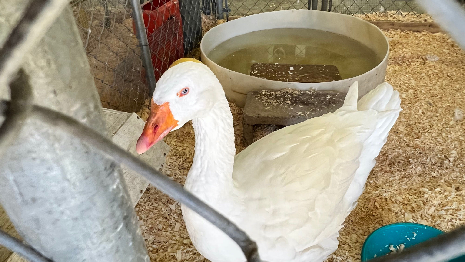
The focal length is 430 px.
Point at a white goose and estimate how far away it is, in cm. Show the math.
Pixel: (272, 167)
Edges: (138, 141), (363, 185)
Size in pixels = √((363 − 138)² + (185 − 141)²) = 229 px
True size ≈ 61.3 cm
Distance = focal length × true size / size in pixels = 430 × 61.3 / 229 = 115.1 cm
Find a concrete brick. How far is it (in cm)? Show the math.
Pixel: (287, 108)
Edges: (244, 115), (344, 97)
Size in pixels = √((344 − 244)² + (115 − 97)²) = 102 px
True size ≈ 39.1 cm
Distance = focal length × true size / size in pixels = 430 × 39.1 / 102 = 164.8 cm
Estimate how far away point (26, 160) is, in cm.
59.0
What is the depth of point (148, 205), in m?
1.522
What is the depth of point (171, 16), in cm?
214.5
